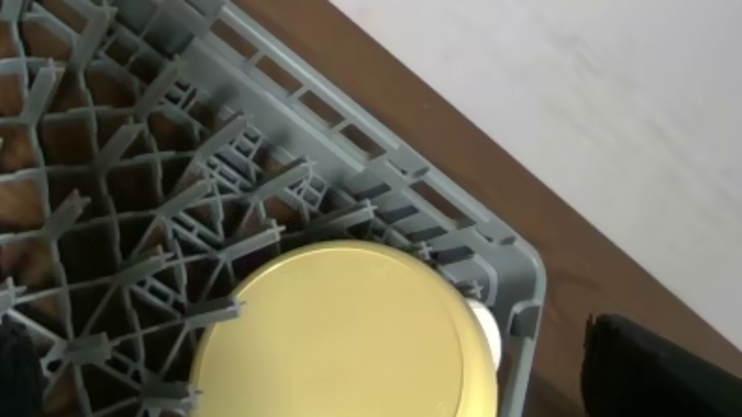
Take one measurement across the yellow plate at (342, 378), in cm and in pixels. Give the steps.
Physical span ≈ 17.0 cm
Opposite edges: (197, 356), (488, 356)
Span in the image = 488 - 197 = 291 px
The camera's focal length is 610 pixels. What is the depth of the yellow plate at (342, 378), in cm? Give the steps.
Depth = focal length · physical span / span in the image = 610 · 17.0 / 291 = 35.6 cm
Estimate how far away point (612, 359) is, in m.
0.09
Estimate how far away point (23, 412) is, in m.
0.09
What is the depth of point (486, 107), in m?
0.62
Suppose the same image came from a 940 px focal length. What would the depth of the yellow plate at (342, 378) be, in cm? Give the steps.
Depth = focal length · physical span / span in the image = 940 · 17.0 / 291 = 54.9 cm
